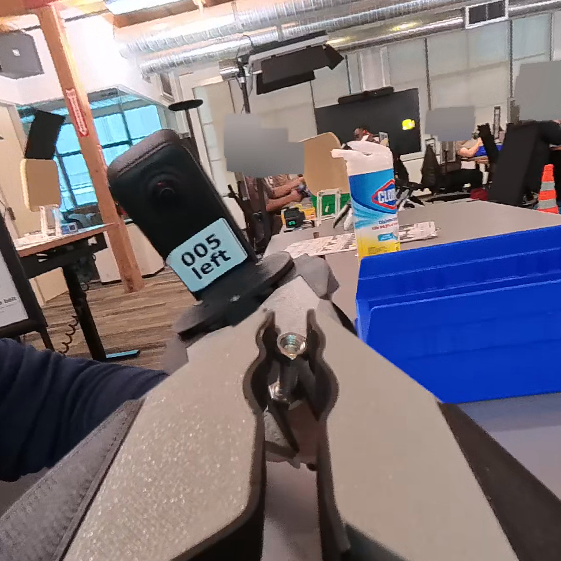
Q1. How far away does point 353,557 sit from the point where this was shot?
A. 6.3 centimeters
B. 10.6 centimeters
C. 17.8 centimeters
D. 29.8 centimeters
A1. A

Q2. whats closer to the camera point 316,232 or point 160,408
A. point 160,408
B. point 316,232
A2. A

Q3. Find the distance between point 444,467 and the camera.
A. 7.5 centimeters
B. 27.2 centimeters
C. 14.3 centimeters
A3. A

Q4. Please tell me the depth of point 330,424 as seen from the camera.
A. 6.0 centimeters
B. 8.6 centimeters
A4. B

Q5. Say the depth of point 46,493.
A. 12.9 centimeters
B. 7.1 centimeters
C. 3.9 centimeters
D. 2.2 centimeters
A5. B

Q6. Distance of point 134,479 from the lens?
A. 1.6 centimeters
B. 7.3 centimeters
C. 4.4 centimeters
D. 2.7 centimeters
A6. B

